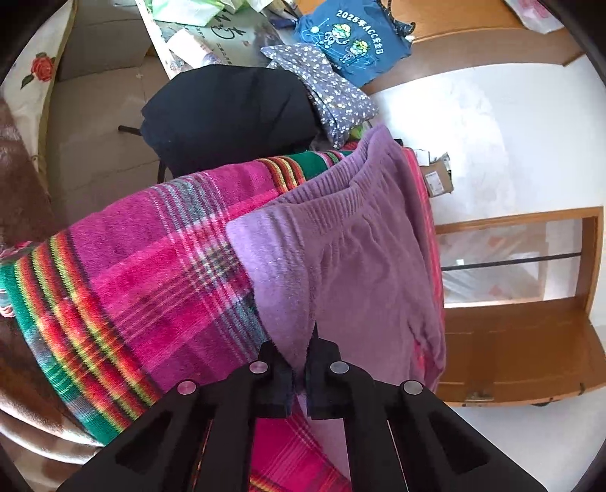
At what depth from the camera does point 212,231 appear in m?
0.10

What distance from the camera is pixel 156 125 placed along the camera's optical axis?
7.75 inches

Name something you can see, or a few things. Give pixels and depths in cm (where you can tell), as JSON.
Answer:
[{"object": "pink plaid blanket", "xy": [151, 273], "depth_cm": 7.9}, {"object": "ribbed waistband", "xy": [333, 189], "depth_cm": 16.7}, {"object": "dotted blue cloth", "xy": [325, 87], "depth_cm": 31.6}, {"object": "blue bag", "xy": [352, 38]}, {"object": "black garment", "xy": [227, 113], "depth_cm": 21.9}]

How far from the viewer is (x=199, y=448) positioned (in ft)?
0.17

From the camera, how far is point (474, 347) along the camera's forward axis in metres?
1.18

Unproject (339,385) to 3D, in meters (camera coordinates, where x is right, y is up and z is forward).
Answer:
(0.013, -0.043, 0.071)

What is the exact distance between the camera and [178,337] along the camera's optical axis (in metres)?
0.09

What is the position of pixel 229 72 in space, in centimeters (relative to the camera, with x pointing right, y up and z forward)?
(-9.1, 23.4, 21.1)

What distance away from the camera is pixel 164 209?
0.278ft

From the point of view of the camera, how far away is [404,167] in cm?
28.5

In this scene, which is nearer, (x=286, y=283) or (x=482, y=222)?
(x=286, y=283)

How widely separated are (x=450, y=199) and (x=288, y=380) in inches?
59.65

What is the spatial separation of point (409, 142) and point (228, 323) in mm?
1496

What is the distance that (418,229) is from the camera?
32.9cm

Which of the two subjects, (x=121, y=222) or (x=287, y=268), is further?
(x=287, y=268)

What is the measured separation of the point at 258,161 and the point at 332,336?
0.410 feet

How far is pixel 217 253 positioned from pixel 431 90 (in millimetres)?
1540

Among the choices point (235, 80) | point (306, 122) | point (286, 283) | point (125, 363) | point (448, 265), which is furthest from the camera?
point (448, 265)
